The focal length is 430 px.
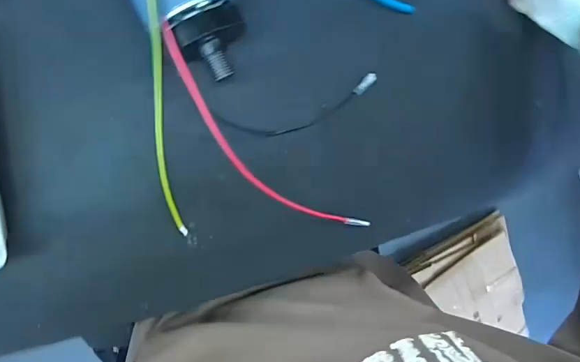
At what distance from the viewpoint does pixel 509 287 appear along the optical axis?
47.13 inches

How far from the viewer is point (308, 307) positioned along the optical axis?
0.36m

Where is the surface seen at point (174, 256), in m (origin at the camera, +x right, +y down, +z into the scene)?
(-0.098, 0.064, 0.354)

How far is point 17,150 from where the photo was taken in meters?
0.31

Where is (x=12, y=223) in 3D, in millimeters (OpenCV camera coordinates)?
(-236, 30, 312)

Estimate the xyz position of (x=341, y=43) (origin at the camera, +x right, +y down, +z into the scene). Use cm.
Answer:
(5.2, -13.1, 39.4)

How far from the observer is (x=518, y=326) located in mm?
1221

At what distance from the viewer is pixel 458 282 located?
1.17m

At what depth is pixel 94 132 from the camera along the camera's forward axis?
1.073ft

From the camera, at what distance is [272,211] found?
372 millimetres

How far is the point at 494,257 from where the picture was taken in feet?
3.94

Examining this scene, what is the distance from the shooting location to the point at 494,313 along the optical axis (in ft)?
3.93
